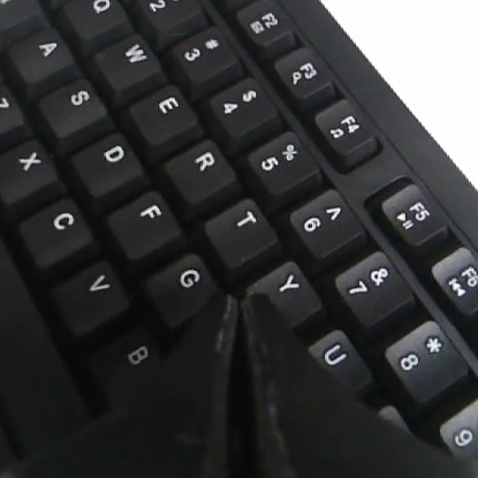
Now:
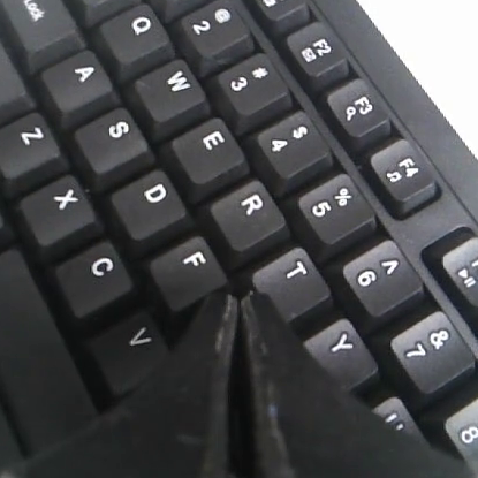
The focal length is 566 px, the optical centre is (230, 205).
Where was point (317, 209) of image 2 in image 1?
[266, 163]
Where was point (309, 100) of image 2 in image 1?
[257, 67]
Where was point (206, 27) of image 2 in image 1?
[162, 4]
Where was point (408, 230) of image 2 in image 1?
[351, 182]
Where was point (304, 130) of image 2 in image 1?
[253, 94]
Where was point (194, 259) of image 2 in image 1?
[150, 212]
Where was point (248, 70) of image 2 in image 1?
[201, 42]
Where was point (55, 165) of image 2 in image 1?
[21, 131]
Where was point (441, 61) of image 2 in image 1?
[388, 38]
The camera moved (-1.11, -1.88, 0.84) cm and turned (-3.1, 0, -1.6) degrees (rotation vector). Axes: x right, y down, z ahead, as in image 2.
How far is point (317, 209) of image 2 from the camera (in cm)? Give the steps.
Same point in image 1: (266, 163)
Lens distortion: small
With the camera's turn undone = (266, 163) rotated by (3.1, 0, 1.6) degrees = (268, 133)
Disparity in y = 133 - 209 = -76 px
Pixels from centre = 133 - 205 = -72 px
Depth = (focal length · move down - pixels from centre · move ahead) / disparity = (566 · (-1.88) - (-72) · 0.84) / (-76) = (-1064.08 - (-60.48)) / (-76) = -1003.6 / (-76) = 13.2 cm
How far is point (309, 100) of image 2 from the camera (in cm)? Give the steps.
Same point in image 1: (257, 67)
Lens distortion: small
With the camera's turn undone = (257, 67) rotated by (3.1, 0, 1.6) degrees = (262, 35)
Disparity in y = 35 - 100 = -65 px
Pixels from centre = 35 - 205 = -170 px
Depth = (focal length · move down - pixels from centre · move ahead) / disparity = (566 · (-1.88) - (-170) · 0.84) / (-65) = (-1064.08 - (-142.8)) / (-65) = -921.28 / (-65) = 14.2 cm
